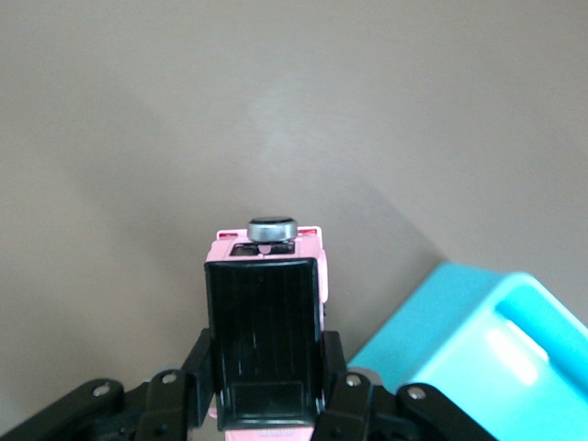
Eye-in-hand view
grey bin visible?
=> no
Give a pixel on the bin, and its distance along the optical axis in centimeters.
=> column 487, row 357, 32.2 cm
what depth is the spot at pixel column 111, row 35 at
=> ~29.3 cm
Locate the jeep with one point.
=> column 266, row 312
